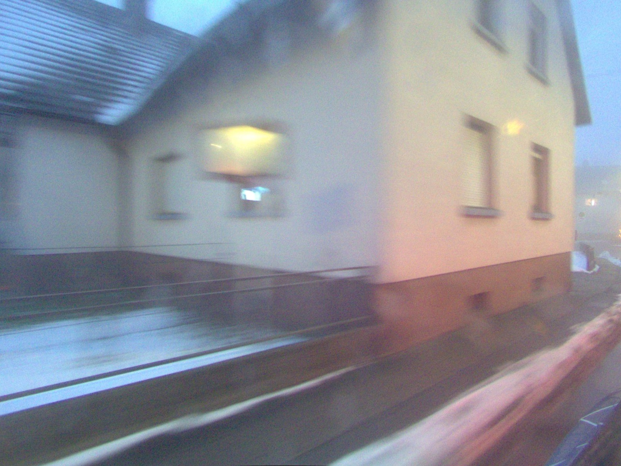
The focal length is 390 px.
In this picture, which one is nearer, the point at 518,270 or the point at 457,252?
the point at 457,252

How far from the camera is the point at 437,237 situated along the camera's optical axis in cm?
516

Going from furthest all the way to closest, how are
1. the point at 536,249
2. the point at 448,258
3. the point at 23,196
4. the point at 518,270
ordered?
the point at 23,196 → the point at 536,249 → the point at 518,270 → the point at 448,258

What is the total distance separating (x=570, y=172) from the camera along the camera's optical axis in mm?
9454

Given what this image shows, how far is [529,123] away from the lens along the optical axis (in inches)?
293

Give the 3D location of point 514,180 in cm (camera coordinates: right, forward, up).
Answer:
(357, 703, 88)

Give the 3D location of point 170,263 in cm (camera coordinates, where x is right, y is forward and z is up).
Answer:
(-318, 857, -66)

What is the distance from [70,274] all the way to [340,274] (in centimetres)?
796

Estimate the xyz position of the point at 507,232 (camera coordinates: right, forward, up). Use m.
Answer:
(3.31, 6.78, 0.01)

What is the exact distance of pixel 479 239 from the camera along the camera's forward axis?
603 centimetres

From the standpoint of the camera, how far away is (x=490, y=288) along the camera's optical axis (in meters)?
6.38

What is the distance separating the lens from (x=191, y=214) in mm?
7766

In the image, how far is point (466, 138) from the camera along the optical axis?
18.7 feet

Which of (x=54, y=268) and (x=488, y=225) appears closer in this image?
(x=488, y=225)

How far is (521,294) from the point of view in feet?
23.9

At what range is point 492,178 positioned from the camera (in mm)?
6603

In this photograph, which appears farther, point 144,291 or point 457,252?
point 144,291

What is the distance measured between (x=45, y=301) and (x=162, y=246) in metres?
2.92

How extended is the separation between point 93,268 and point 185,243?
2.35m

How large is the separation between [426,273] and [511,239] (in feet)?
9.38

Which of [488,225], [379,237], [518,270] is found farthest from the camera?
[518,270]

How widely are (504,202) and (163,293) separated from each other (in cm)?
706

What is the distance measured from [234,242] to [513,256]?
4.86 metres
